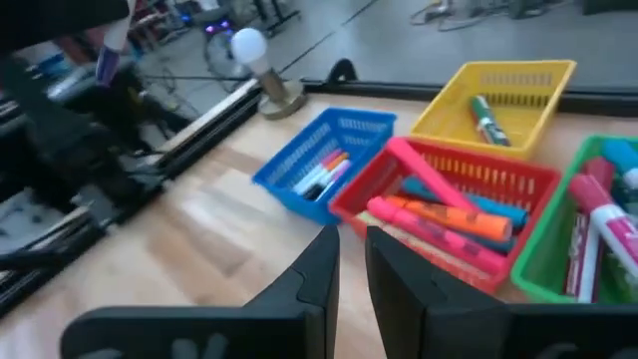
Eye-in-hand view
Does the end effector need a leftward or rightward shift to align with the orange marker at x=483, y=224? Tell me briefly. The orange marker at x=483, y=224 lies to the gripper's right.
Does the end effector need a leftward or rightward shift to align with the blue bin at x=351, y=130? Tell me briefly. The blue bin at x=351, y=130 lies to the gripper's right.
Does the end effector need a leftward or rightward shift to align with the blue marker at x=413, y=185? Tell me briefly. The blue marker at x=413, y=185 lies to the gripper's right.
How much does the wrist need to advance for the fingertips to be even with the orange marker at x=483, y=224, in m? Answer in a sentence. Depth-wise, along the approach, the orange marker at x=483, y=224 lies in front of the fingers by 0.127 m.
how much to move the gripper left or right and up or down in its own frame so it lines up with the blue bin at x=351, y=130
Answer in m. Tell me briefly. Shift 0.031 m to the right and 0.032 m down.
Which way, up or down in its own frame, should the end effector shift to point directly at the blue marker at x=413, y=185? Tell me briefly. You'd move down.
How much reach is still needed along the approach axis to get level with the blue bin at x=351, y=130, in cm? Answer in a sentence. The approach-axis offset between the TCP and the blue bin at x=351, y=130 is 33.2 cm.
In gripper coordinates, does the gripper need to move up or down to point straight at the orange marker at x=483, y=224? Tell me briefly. Go down.
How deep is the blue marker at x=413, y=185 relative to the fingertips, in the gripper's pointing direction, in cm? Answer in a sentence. The forward distance from the fingertips along the gripper's axis to the blue marker at x=413, y=185 is 21.4 cm.
